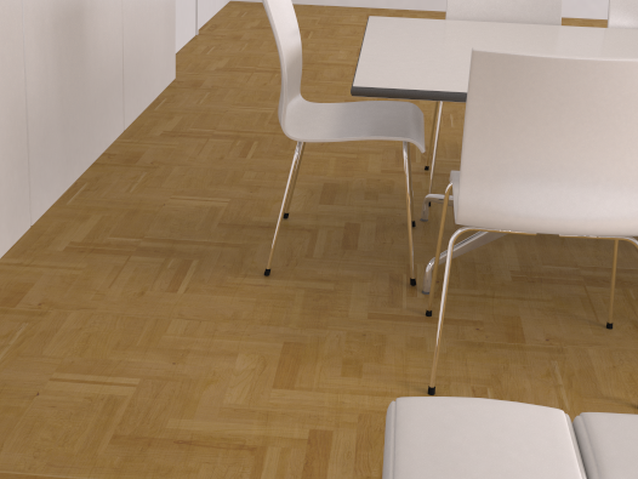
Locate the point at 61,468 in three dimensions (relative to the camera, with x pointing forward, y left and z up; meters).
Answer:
(2.48, 0.58, -0.51)

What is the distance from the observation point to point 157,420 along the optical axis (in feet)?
8.80

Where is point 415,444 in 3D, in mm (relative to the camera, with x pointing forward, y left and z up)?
(1027, -90, -190)

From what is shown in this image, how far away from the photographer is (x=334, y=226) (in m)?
3.98

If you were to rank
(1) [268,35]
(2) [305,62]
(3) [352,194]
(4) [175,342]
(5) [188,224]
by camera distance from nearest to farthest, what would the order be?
(4) [175,342]
(5) [188,224]
(3) [352,194]
(2) [305,62]
(1) [268,35]

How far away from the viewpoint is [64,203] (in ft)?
13.5

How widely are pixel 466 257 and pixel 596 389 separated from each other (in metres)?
0.93

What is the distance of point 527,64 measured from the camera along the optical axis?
2448 millimetres

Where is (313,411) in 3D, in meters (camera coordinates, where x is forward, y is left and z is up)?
(2.75, 0.01, -0.43)

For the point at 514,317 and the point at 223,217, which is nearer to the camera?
the point at 514,317

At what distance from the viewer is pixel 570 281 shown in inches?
141

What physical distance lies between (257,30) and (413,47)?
4.28 meters

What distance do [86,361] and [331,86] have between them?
343 centimetres

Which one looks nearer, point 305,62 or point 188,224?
point 188,224

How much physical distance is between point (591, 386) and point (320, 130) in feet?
3.85

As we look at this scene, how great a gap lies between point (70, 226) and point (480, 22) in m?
1.70

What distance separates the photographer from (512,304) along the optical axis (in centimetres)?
339

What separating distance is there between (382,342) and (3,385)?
3.42ft

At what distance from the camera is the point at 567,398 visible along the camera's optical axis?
2856 millimetres

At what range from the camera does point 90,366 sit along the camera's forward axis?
2918 mm

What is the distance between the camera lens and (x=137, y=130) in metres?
5.08

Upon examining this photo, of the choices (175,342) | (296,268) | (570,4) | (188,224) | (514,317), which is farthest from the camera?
(570,4)

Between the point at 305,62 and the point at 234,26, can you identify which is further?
the point at 234,26
